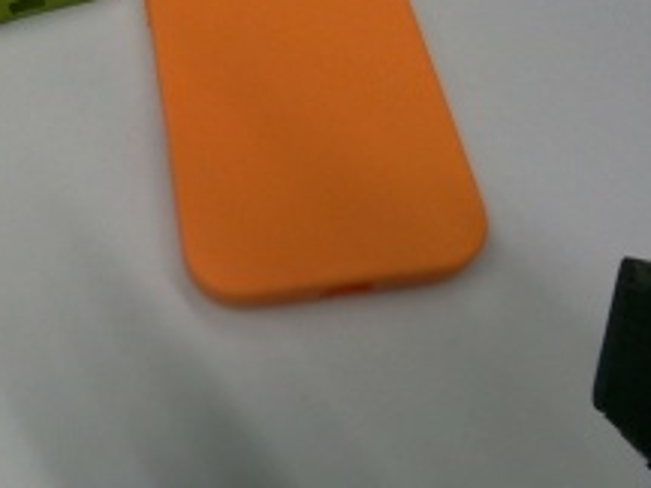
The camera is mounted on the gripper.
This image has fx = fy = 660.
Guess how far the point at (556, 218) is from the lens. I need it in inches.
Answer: 7.2
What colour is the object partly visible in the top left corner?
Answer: Yellowish green
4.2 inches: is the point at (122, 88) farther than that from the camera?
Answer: Yes.
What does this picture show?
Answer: An orange phone case with rounded corners lies on a plain pale surface, with part of a green object at the top left and a dark gripper finger at the right edge.
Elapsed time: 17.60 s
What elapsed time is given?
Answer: 17.60 s
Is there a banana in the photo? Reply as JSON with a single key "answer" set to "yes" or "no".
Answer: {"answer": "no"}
